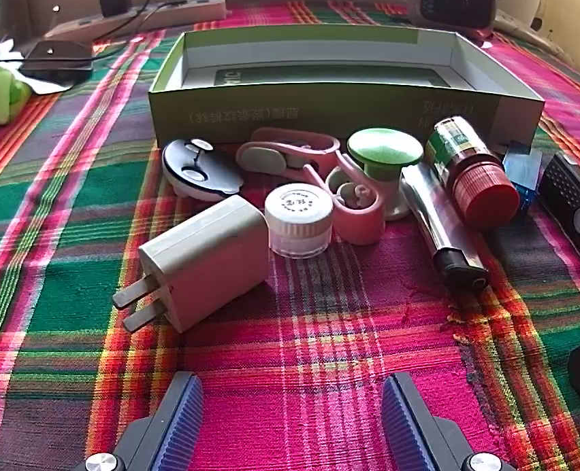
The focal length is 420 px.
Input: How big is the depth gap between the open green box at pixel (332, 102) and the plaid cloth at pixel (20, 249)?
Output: 48 mm
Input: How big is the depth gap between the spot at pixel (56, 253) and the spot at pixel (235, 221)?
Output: 37 mm
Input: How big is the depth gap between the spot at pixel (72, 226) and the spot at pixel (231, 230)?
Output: 53 mm
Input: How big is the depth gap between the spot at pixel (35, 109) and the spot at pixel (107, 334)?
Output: 167 mm
